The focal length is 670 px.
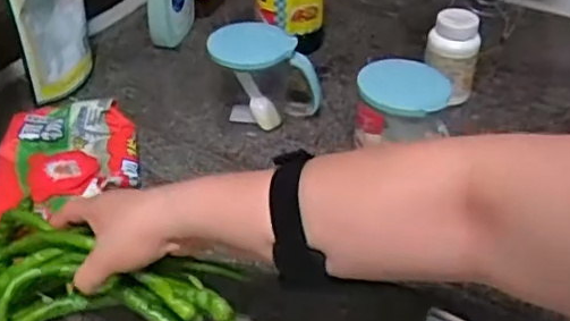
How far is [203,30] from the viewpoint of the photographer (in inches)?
38.67

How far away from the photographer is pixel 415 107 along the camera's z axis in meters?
0.664

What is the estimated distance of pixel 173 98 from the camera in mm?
877

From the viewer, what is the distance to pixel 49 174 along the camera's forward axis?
0.706 metres

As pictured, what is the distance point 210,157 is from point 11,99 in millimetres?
290

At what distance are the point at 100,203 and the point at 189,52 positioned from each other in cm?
48.4

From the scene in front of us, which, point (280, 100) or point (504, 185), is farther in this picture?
point (280, 100)

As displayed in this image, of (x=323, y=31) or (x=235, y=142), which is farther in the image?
(x=323, y=31)

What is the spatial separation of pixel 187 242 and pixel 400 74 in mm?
334

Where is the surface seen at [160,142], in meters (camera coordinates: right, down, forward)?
(-0.146, -0.022, 0.783)

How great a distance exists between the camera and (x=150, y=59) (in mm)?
930

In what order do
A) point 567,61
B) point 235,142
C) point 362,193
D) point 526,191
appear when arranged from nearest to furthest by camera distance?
point 526,191, point 362,193, point 235,142, point 567,61

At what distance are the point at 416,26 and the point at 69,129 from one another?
546 millimetres

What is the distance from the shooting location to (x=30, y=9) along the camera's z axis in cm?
75.8

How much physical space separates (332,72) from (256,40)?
0.601 ft

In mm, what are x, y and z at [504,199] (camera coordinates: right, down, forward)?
(113, 19, 350)

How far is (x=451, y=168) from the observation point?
36.5 centimetres

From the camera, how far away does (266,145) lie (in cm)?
77.5

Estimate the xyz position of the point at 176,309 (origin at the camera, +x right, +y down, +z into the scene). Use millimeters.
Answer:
(-81, 110, 502)

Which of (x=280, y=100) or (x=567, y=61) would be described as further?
(x=567, y=61)

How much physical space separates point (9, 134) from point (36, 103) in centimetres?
8.3

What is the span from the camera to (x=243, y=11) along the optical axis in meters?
1.071

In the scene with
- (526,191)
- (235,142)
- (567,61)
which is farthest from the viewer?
(567,61)
